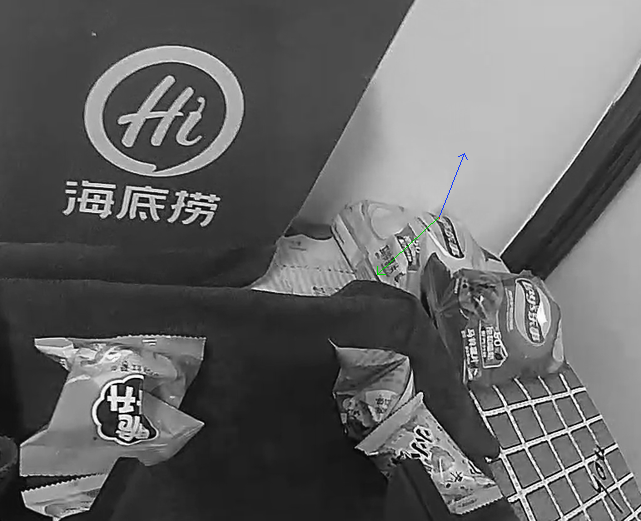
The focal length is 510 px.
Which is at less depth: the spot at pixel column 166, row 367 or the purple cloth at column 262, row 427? The spot at pixel column 166, row 367.
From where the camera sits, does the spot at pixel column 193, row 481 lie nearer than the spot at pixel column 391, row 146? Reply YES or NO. YES.
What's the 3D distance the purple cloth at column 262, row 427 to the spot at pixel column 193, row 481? Approx. 6.2 cm.
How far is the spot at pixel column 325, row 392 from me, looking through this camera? Approx. 35.5 cm.
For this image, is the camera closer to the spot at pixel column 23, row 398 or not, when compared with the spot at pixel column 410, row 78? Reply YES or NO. YES.
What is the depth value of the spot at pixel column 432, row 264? Approx. 45.2 cm.
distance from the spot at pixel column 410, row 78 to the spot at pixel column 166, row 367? Approx. 34.3 cm.
